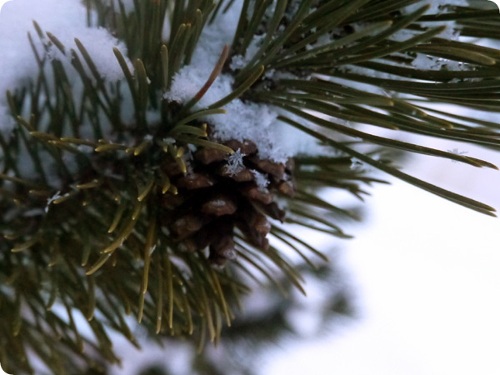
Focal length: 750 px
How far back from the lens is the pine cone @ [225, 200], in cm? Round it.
It's about 19 centimeters away.
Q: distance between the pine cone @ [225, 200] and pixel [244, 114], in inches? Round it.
approx 1 inch
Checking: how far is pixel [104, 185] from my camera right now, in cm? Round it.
21 centimeters from the camera.
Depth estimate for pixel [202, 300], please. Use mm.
Close to 209 millimeters.
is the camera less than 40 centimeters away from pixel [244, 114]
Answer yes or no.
yes
